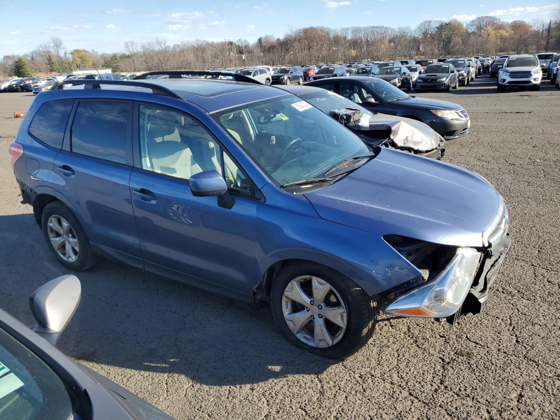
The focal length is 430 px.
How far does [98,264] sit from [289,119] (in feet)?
8.59

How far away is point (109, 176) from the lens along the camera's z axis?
150 inches

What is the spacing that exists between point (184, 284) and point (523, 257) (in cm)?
336

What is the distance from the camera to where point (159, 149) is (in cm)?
362

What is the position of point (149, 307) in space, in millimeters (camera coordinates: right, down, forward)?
(-1173, 874, 3879)

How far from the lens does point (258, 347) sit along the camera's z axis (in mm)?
3252

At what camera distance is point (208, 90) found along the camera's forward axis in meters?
3.88

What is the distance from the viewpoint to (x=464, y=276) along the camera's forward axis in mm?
2783

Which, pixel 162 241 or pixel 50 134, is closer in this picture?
pixel 162 241

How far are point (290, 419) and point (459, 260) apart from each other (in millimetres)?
1436

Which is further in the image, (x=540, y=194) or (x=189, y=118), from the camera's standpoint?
(x=540, y=194)

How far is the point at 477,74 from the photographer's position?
40.0m

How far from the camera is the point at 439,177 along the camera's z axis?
362 centimetres

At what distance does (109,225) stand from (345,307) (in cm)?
235

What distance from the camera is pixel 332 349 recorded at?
303cm

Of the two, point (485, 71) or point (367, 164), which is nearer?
point (367, 164)

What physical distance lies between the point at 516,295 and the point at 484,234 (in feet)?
3.87

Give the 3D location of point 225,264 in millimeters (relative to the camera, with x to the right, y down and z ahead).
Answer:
(-418, 418, 3318)

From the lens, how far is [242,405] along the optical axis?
8.94 feet

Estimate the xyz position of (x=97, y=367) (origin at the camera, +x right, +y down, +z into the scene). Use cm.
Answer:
(-134, 115, 316)

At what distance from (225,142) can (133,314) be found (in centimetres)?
176

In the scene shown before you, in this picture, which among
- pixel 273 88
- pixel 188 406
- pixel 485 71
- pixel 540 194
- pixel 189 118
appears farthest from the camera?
pixel 485 71

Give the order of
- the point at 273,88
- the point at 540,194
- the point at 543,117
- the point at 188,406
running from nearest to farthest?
the point at 188,406, the point at 273,88, the point at 540,194, the point at 543,117
